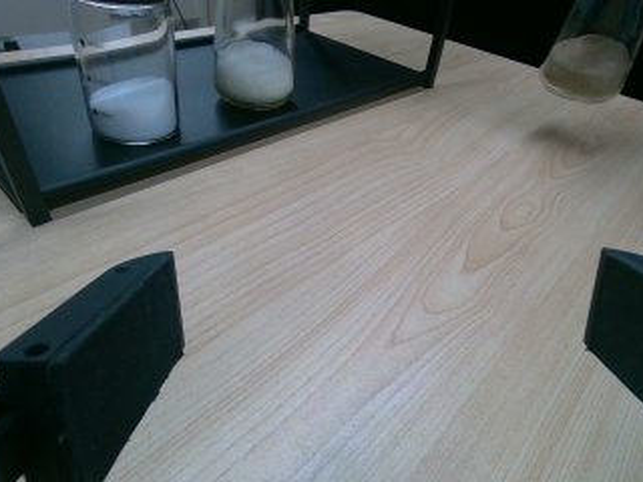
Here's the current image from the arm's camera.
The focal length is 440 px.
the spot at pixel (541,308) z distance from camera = 0.230 m
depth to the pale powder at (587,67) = 0.329 m
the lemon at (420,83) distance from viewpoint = Lemon not visible
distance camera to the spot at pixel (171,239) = 0.239 m
